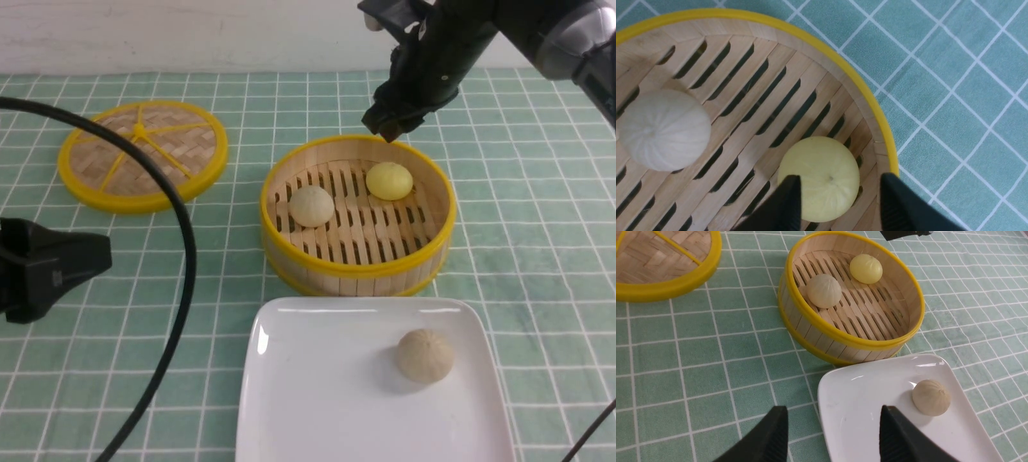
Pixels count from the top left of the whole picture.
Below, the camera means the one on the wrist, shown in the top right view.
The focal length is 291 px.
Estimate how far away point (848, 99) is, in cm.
21.8
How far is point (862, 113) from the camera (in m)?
0.215
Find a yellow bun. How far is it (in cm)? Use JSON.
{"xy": [822, 170], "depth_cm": 17.8}
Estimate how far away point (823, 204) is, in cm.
17.2
